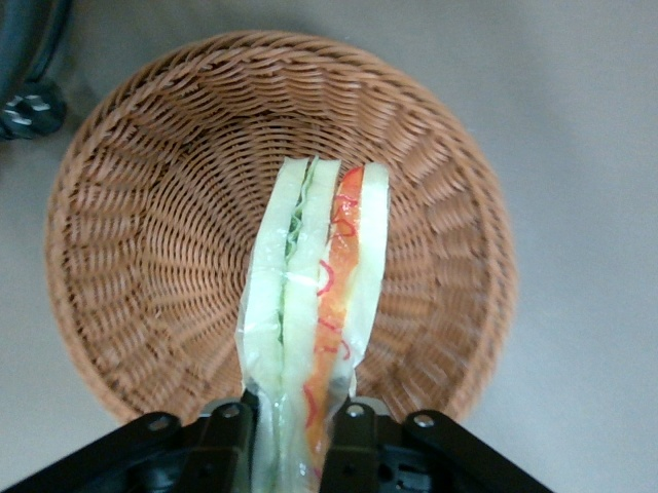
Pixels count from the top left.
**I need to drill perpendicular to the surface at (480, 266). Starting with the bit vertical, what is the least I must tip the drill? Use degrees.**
62

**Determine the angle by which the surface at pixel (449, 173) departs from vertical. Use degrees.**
31

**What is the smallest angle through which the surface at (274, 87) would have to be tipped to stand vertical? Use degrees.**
28

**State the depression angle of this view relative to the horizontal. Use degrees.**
78

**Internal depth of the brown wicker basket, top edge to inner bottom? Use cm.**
4.2

